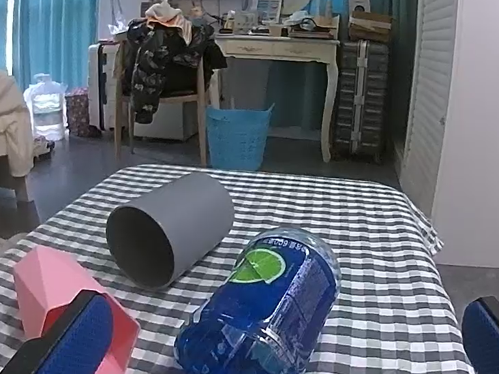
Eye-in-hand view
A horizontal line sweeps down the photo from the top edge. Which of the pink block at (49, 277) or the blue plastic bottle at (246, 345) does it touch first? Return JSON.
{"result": "the pink block"}
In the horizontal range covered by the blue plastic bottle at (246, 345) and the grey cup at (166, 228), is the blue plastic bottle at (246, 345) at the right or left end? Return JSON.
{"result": "right"}
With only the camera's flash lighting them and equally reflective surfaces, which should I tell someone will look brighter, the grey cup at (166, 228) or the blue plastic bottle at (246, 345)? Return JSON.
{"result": "the blue plastic bottle"}
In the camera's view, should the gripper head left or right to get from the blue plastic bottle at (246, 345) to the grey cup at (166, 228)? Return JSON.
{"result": "left"}
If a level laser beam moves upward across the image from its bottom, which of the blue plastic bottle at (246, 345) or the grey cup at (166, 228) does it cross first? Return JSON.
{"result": "the blue plastic bottle"}
